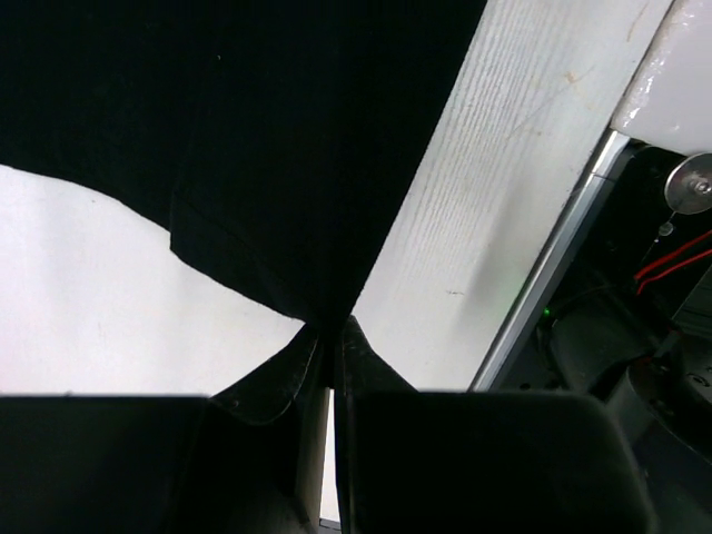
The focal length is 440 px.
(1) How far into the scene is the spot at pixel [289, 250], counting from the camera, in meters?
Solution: 0.22 meters
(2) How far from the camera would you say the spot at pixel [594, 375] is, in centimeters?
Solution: 20 centimeters
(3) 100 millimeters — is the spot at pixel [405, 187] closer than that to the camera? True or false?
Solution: false
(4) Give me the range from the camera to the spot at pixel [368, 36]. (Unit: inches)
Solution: 7 inches
